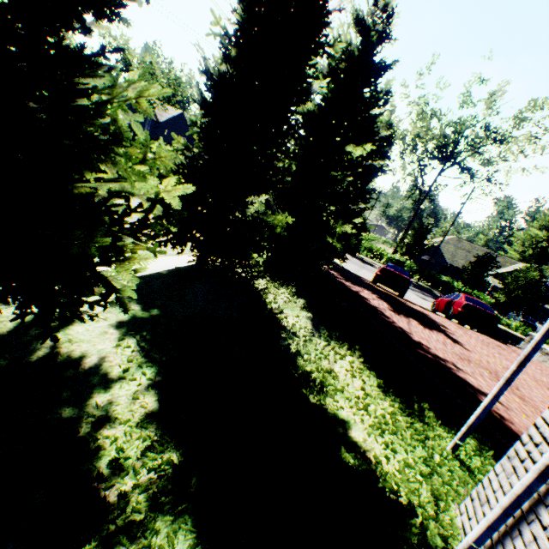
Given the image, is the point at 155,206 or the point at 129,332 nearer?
the point at 155,206

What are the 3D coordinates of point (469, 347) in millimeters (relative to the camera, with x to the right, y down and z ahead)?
(6887, 2588, 9688)

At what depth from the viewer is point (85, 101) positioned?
313 centimetres

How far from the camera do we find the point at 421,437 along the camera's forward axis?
4.32m

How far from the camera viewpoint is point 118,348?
4.44 metres

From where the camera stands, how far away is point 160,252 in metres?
3.83

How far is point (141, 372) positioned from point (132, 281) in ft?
6.76

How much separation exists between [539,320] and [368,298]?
4529 centimetres

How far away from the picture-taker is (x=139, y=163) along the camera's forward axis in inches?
164

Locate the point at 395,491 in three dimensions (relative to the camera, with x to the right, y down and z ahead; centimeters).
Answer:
(144, 257, 326)

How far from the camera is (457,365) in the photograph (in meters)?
7.53

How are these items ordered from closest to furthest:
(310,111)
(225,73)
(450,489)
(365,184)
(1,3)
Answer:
1. (1,3)
2. (450,489)
3. (225,73)
4. (310,111)
5. (365,184)

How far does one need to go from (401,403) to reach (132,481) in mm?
4443

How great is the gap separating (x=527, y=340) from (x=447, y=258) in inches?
1382

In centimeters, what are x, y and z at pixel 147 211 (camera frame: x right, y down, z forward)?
(-164, -81, 354)

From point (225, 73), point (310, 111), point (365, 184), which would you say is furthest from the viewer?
point (365, 184)

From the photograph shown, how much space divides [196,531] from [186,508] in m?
0.23

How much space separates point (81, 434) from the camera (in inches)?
122

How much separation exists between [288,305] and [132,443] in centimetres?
549

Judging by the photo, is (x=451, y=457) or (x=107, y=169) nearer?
(x=107, y=169)

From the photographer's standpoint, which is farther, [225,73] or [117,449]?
[225,73]

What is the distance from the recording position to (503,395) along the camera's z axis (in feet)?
22.7

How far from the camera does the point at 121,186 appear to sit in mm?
3416
